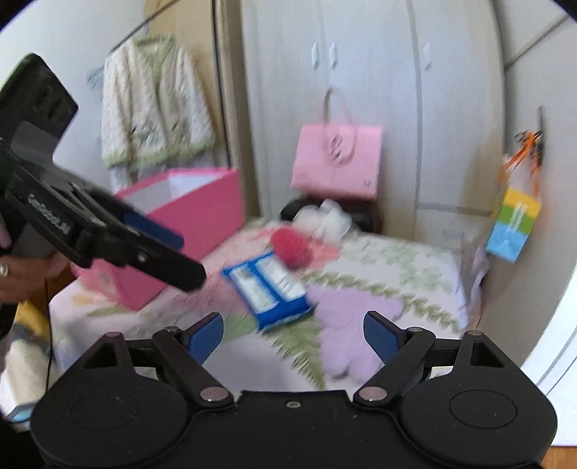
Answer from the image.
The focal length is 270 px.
**Question:** For this image, is the lilac plush at (348, 325) less than 160mm away from the camera?
**Answer:** no

**Question:** Tell me the distance from the camera to pixel (115, 58). I need it in millimeters.
**Answer:** About 720mm from the camera.

**Question:** Am I right that the blue packet at (269, 285) is closer to the camera than pixel (477, 90), or not?
**Answer:** yes

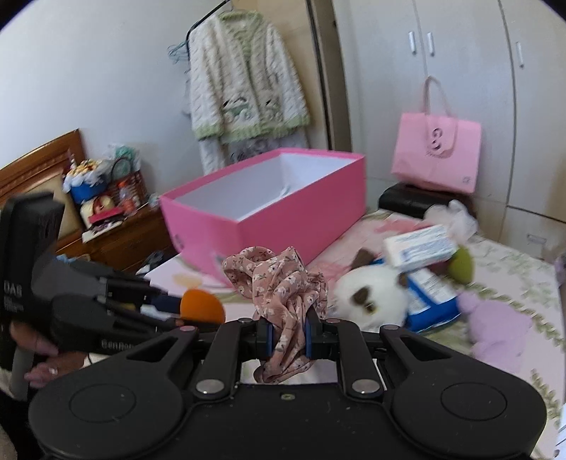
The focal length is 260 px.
**Question:** For this image, is the floral scrunchie at (283, 293) less than 200mm away from the camera?
**Answer:** yes

**Question:** Tell me the distance from the camera to pixel (95, 296). I need it in millimeters.
**Answer:** About 153mm from the camera.

**Question:** Am I right that pixel (331, 286) is closer to the camera than pixel (99, 355), or not?
**Answer:** no

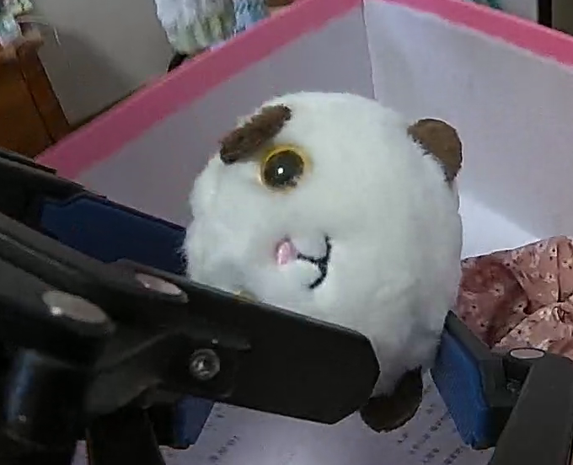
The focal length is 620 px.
**Question:** For this image, is pixel (565, 161) less than 100mm away from the camera?
**Answer:** no

**Question:** Tell me the distance from the camera to the crumpled pink floral cloth at (567, 306). I need it in millimeters.
**Answer:** About 200mm from the camera.

**Question:** Am I right that pixel (158, 225) is closer to the camera than pixel (388, 6), or not?
**Answer:** yes

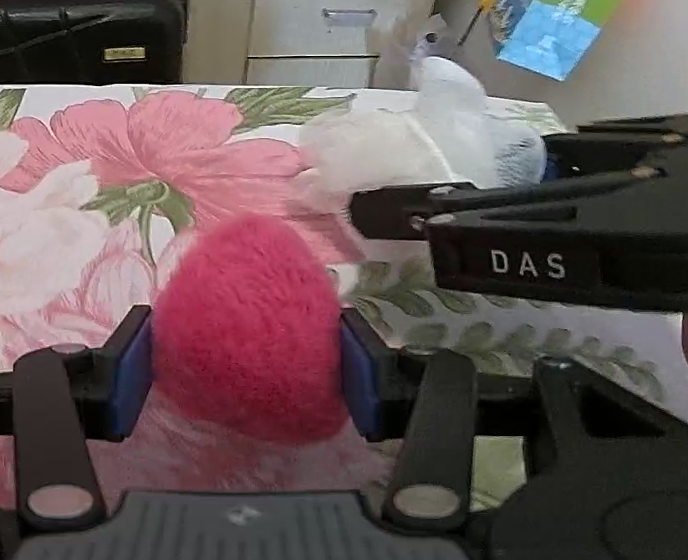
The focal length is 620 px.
**Question:** For this image, is pixel (104, 218) less than 380mm away from the camera?
**Answer:** yes

**Question:** Tell me the distance from the camera to pixel (394, 64). I need it in millimeters.
**Answer:** About 1059mm from the camera.

**Question:** Am I right that pixel (437, 295) is closer to the camera than pixel (440, 190), or not?
**Answer:** no

